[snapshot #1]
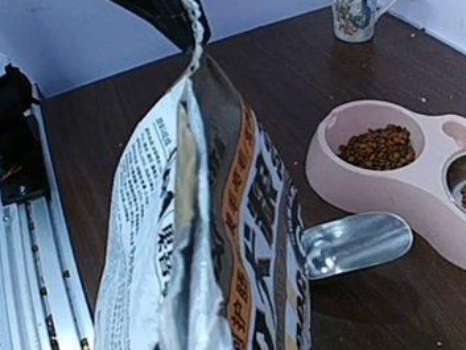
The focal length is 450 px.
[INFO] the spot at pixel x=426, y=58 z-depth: 0.71 m.
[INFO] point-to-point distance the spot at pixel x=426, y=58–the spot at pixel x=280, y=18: 0.35 m.
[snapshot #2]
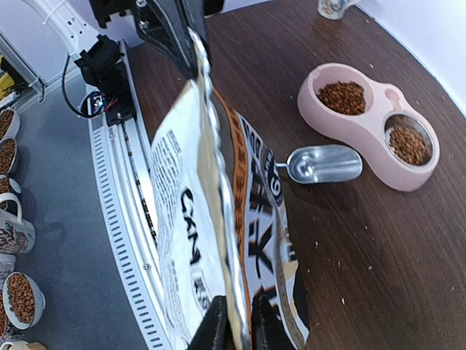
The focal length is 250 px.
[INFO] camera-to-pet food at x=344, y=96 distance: 0.43 m.
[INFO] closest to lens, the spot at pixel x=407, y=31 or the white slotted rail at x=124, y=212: The white slotted rail at x=124, y=212.
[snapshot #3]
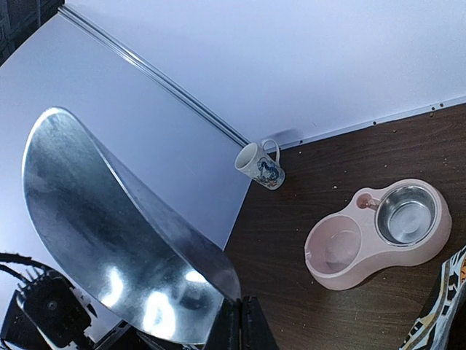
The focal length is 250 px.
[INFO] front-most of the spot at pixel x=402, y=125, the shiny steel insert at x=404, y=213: The shiny steel insert at x=404, y=213.
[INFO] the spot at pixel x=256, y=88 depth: 0.70 m.
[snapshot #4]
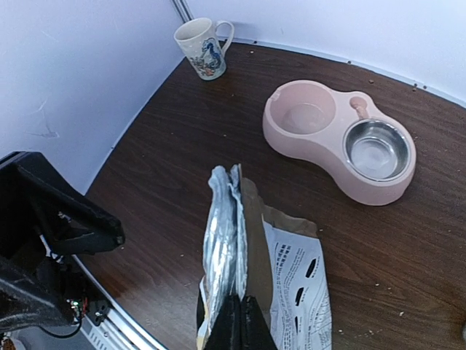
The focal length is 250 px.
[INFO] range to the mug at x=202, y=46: 0.49 m.
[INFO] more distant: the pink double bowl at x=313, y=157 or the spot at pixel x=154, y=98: The spot at pixel x=154, y=98.
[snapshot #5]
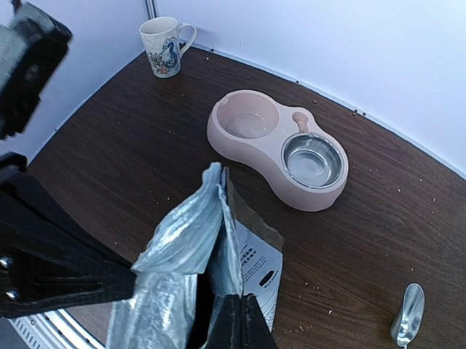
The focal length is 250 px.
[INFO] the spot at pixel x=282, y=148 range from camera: 0.44 m.
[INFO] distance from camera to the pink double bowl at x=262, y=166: 0.45 m.
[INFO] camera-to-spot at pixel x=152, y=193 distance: 0.44 m.
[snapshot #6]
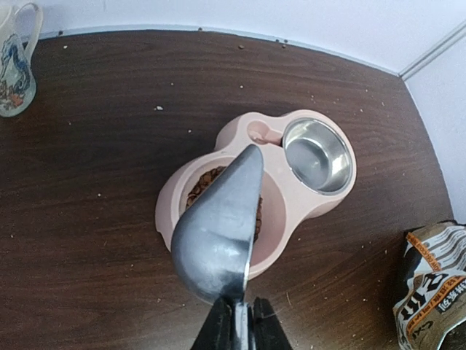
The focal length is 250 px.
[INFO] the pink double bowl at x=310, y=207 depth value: 0.29 m.
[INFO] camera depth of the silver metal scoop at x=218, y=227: 0.09 m.
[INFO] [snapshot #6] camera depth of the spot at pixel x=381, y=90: 0.55 m.
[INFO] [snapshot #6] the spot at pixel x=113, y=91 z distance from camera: 0.30 m.
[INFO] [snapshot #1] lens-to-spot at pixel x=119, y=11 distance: 0.75 m.
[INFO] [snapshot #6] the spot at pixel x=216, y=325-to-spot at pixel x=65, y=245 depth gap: 0.16 m.
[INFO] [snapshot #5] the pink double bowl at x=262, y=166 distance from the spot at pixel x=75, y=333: 0.46 m.
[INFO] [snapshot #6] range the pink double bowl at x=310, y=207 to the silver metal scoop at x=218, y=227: 0.22 m.
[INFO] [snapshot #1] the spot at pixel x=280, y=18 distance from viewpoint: 0.93 m.
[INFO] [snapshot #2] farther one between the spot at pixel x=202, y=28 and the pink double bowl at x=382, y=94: The pink double bowl at x=382, y=94.
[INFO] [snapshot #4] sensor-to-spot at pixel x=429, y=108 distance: 0.40 m.
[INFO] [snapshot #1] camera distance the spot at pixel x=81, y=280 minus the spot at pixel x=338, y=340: 0.07 m.
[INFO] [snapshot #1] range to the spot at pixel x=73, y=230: 0.51 m.
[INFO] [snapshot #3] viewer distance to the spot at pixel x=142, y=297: 0.10 m.
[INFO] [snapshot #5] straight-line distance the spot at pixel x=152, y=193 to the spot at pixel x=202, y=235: 0.36 m.
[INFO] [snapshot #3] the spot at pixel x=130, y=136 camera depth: 0.71 m.
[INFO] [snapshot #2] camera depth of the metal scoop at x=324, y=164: 0.37 m.
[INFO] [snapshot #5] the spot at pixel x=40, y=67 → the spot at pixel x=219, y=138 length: 0.39 m.
